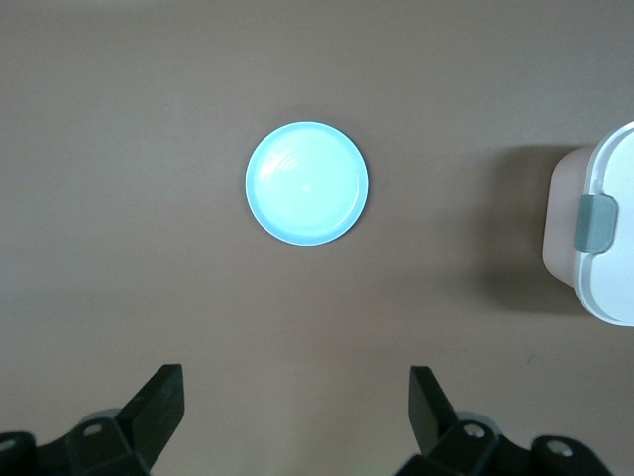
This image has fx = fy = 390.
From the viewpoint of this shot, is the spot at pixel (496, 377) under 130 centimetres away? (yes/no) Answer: Yes
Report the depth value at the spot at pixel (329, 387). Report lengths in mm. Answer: 641
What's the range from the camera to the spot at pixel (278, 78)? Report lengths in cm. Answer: 57.6
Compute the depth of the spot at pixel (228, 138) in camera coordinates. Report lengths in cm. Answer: 59.3
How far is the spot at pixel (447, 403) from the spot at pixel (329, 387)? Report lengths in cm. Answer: 55.3
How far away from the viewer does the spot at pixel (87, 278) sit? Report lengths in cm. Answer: 64.1
